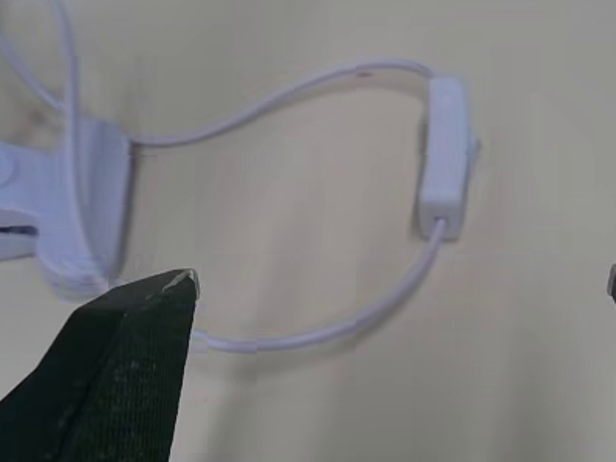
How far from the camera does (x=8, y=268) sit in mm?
229

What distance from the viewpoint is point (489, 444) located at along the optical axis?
0.538 ft

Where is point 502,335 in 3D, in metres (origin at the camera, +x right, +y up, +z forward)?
(0.059, -0.032, 0.181)

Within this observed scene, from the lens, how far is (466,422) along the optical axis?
0.553ft

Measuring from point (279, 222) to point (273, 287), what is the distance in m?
0.027

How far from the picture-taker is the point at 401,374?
180 mm

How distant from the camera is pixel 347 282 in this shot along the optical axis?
0.202 meters

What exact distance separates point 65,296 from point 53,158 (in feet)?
0.169

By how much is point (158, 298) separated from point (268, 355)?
10.8 centimetres

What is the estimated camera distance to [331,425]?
176 millimetres

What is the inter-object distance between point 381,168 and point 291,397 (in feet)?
0.299

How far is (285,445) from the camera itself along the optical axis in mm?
175

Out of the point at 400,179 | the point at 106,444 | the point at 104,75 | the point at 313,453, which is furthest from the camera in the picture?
the point at 104,75

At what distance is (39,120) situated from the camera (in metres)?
0.273

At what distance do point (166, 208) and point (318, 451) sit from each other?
4.30 inches

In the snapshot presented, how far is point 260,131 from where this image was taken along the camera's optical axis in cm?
24.8

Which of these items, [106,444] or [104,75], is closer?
[106,444]

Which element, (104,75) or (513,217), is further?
(104,75)

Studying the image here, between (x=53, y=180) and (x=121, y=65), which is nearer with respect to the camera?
(x=53, y=180)

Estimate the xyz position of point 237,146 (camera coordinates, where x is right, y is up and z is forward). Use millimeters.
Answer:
(-27, 34, 246)

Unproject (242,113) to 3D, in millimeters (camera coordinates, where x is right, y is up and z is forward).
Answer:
(-27, 48, 253)

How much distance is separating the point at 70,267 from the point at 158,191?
0.047 m

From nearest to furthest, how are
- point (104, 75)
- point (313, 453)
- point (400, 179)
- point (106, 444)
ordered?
point (106, 444), point (313, 453), point (400, 179), point (104, 75)
